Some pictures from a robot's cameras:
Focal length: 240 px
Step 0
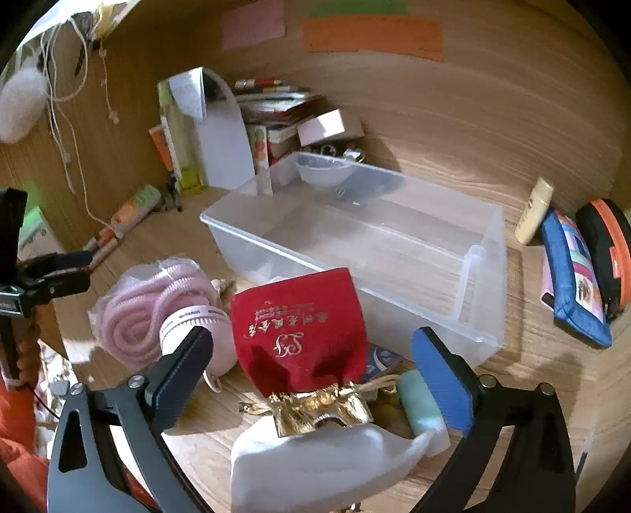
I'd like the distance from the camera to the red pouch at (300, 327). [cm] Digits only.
11.8
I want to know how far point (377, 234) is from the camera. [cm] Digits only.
28.1
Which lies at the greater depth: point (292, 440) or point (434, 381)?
point (292, 440)
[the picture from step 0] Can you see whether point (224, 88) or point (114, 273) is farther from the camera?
point (114, 273)
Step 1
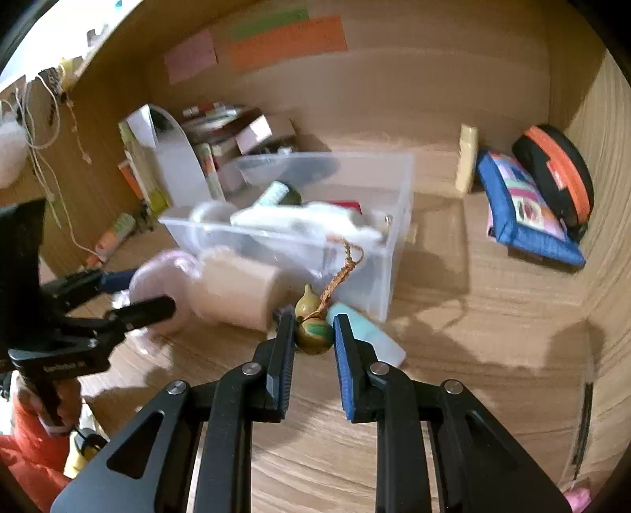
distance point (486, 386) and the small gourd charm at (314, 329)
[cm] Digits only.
14.0
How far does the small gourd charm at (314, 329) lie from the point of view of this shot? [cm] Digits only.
11.1
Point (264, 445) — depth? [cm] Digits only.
13.0
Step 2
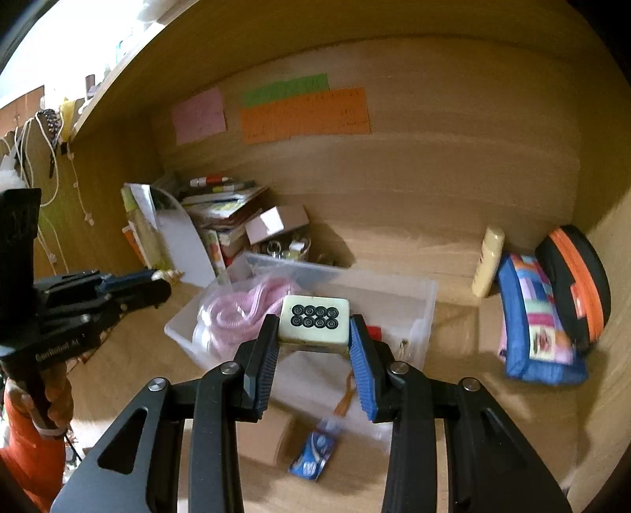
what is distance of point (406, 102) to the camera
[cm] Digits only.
23.5
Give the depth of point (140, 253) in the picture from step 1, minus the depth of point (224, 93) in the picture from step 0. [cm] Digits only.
9.5
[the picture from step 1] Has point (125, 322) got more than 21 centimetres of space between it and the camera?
No.
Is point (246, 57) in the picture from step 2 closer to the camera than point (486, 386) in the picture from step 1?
No.
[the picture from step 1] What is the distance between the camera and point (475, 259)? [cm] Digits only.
21.3
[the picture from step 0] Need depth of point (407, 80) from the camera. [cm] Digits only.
24.2
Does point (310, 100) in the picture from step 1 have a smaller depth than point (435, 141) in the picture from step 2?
No.
